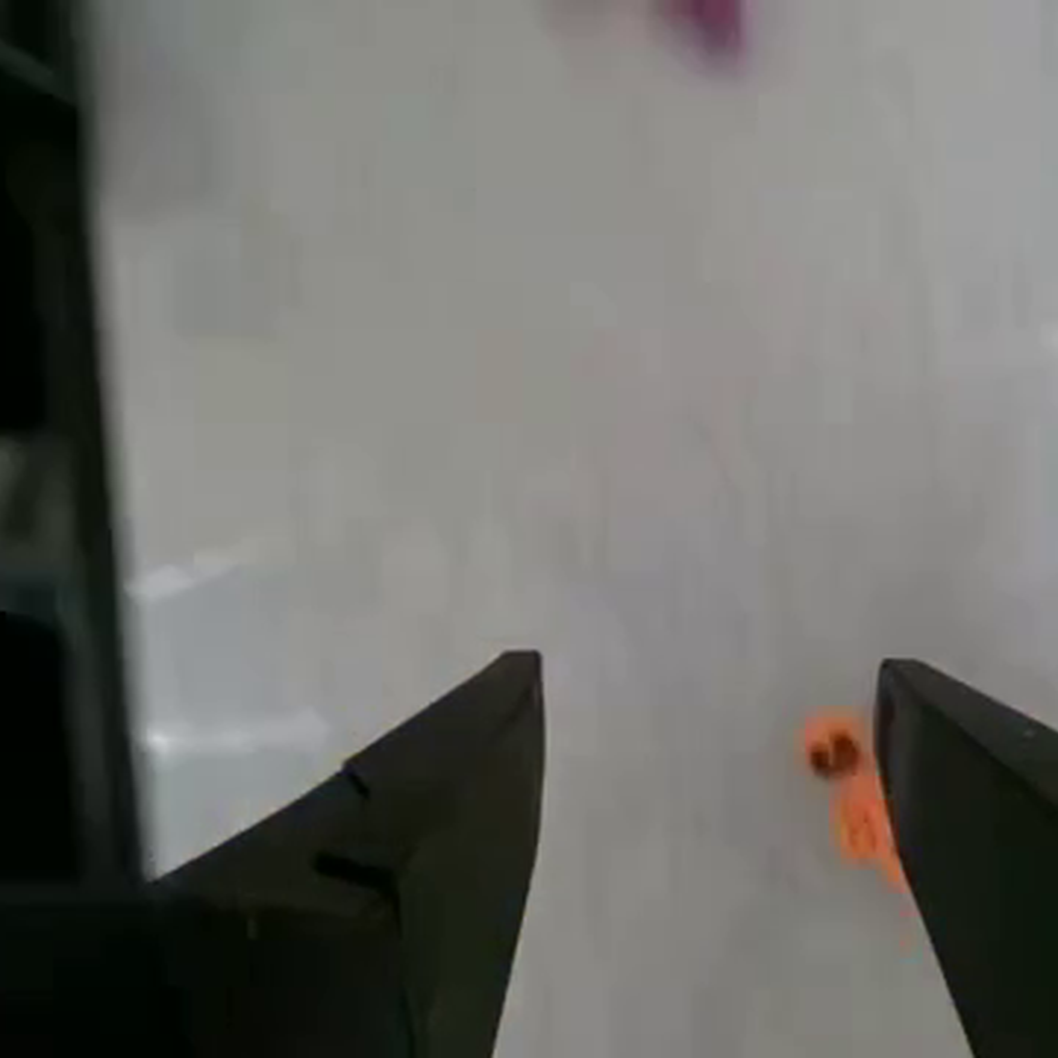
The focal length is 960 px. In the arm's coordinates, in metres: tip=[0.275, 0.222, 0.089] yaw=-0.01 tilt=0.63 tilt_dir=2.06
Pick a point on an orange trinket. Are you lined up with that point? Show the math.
Orange trinket: at (847, 789)
Spot straight below the gripper: (804, 702)
Gap right in the picture ≈ 0.007 m
Gap up in the picture ≈ -0.015 m
Picture right, in the arm's axes = (cos(yaw), sin(yaw)) = (cos(-0.01), sin(-0.01)) = (1.000, -0.010)
Picture up, in the arm's axes = (-sin(yaw), cos(yaw)) = (0.010, 1.000)
Move = gap right * picture right + gap up * picture up = 0.007 * (1.000, -0.010) + (-0.015) * (0.010, 1.000) = (0.007, -0.015) m
Goal = tip + move = (0.275, 0.222) + (0.007, -0.015) = (0.282, 0.207) m
Length of the move = sqrt(0.007^2 + (-0.015)^2) = 0.017 m
Lined up (within 0.02 m)? 0.017 < 0.02, so yes
